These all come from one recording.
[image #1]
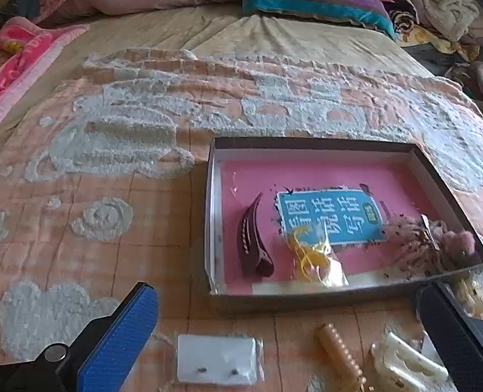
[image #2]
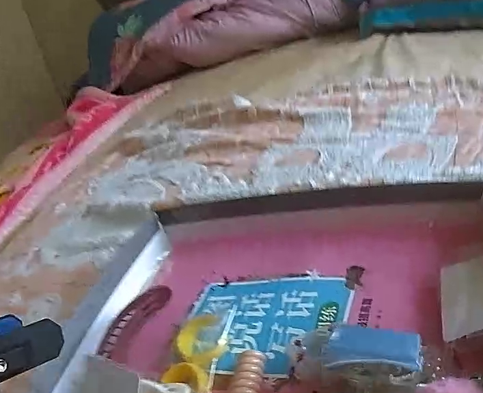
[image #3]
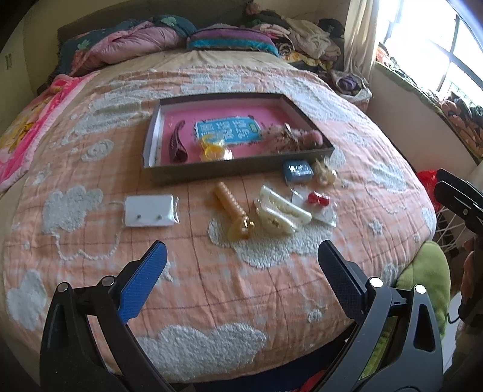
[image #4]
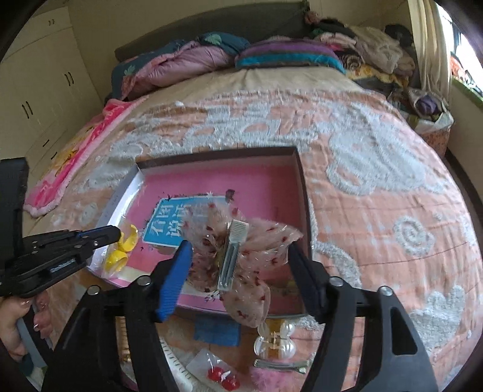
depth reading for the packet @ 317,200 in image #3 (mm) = 248
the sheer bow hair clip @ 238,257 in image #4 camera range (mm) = 129
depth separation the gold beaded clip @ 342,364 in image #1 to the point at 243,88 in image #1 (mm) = 367
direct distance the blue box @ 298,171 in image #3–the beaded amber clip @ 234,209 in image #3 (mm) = 114
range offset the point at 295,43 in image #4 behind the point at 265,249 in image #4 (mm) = 602
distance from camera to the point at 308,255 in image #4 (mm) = 156
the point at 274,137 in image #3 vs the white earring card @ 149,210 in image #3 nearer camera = white earring card @ 149,210 in image #3
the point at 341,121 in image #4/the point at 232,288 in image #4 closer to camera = point at 232,288 in image #4
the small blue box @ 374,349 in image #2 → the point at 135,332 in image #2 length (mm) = 192
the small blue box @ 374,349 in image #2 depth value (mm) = 183
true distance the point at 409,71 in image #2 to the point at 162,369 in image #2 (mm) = 642
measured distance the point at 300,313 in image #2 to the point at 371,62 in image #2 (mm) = 691
